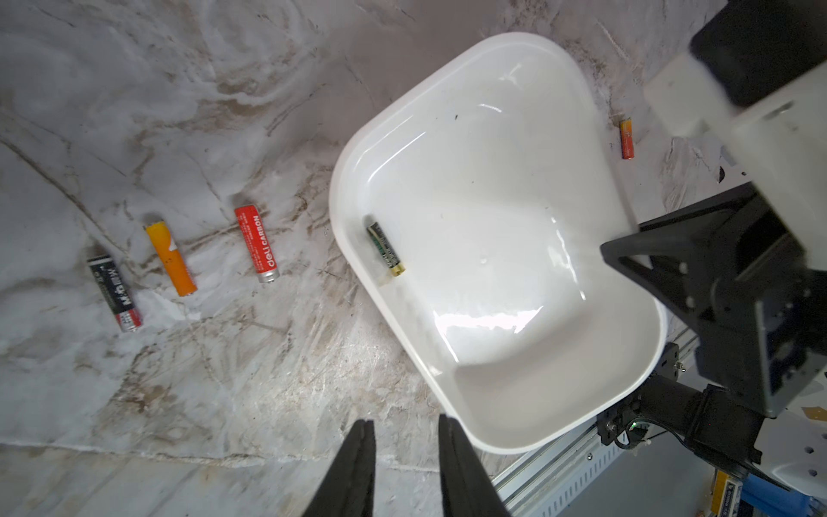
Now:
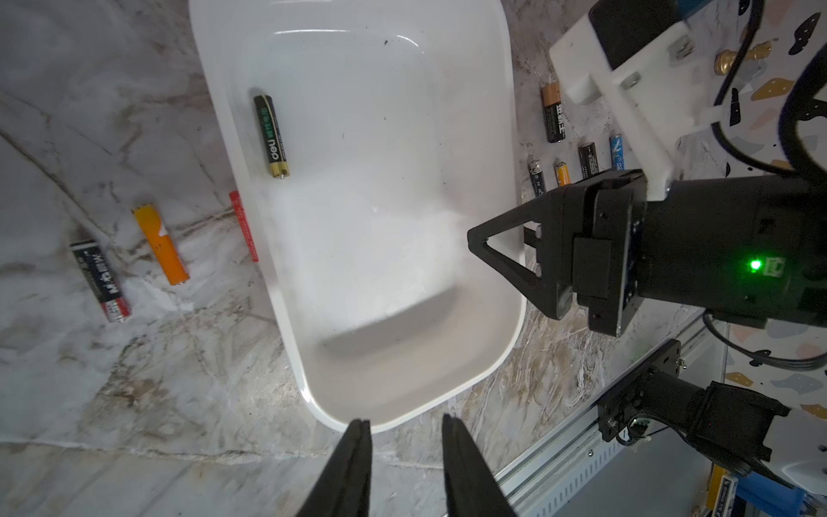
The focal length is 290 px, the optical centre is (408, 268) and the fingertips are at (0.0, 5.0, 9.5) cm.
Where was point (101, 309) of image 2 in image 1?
[115, 320]
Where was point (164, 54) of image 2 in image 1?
[174, 82]
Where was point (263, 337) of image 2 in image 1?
[266, 344]
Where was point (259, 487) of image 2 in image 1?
[263, 489]
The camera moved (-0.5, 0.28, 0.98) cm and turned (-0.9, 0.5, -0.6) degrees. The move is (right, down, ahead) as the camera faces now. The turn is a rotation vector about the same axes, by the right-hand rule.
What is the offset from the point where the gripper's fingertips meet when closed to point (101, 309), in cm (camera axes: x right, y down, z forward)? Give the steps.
Match in image 1: (115, 320)
Lens distortion: small
Corrected for the turn = (115, 320) rotated by (0.9, -0.5, 0.6) degrees = (110, 313)
Shift in x = 110 − 101 = 9 px, too small to triangulate
Depth ≈ 16.4 cm
Right of the camera ≈ -17.4 cm
Down from the camera ≈ 2.1 cm
From the fingertips = (right, down, depth) − fingertips = (-17.4, 2.1, 16.4) − (0.0, 5.0, 9.5) = (-17.4, -2.9, 6.9) cm
Between the fingers? no
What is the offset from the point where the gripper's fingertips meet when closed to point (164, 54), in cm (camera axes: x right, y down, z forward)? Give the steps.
Match in image 1: (174, 82)
Lens distortion: small
Corrected for the turn = (174, 82) rotated by (0.9, -0.5, 0.6) degrees = (169, 72)
Shift in y = 72 − 54 = 18 px
Pixels from centre = 72 − 268 = -196 px
Depth = (focal length × move down − pixels from centre × move ahead) ÷ shift = (290 × 0.28 − (-196) × 0.98) ÷ 18 = (81.2 − (-192.08)) ÷ 18 = 273.28 ÷ 18 = 15.2 cm
Right of the camera ≈ -12.8 cm
Down from the camera ≈ -10.5 cm
From the fingertips = (right, down, depth) − fingertips = (-12.8, -10.5, 15.2) − (0.0, 5.0, 9.5) = (-12.8, -15.5, 5.7) cm
Between the fingers? no
